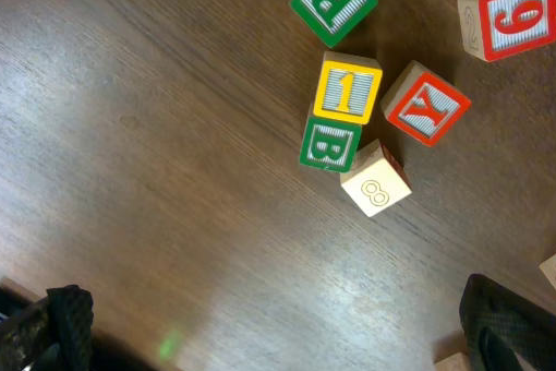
What direction, left or right, puts the gripper in line with the green cube seen at (331, 135)? Answer: right
you're the gripper. is the yellow cube seen at (350, 73) less than 6 cm from your fingertips? Return a boolean. Answer: false
Forward distance along the approach axis, fingertips to the green cube seen at (331, 135)? Answer: 11.6 cm
